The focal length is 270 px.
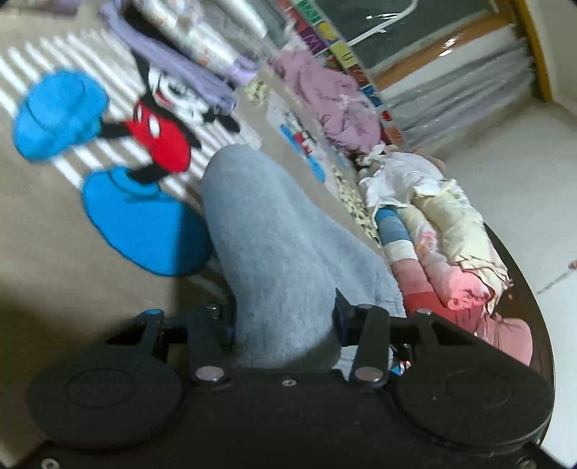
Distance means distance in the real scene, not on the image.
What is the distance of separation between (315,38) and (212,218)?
159.1 cm

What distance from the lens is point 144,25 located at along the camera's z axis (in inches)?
9.60

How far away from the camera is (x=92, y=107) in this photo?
0.162 metres

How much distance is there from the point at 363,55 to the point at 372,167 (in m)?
0.780

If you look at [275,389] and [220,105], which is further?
[220,105]

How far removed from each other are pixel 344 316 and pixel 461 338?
0.163ft

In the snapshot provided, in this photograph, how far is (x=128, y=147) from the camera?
18.7 cm

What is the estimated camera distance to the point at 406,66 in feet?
4.566

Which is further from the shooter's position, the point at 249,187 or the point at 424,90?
the point at 424,90

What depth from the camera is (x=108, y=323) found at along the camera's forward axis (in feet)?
0.378

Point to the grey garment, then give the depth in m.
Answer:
[273,252], 0.126 m

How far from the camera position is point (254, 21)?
0.288 meters

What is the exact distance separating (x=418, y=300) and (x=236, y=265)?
0.723 metres

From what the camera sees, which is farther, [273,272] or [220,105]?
[220,105]

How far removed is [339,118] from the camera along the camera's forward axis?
126.9cm

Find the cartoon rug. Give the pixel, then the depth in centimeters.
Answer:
(72, 252), 11.5 centimeters

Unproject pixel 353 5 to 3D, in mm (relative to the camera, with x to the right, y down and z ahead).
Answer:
(375, -1332, 1125)

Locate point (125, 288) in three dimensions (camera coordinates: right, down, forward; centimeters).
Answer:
(-9.8, 3.3, 13.6)

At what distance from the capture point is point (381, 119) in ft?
5.249
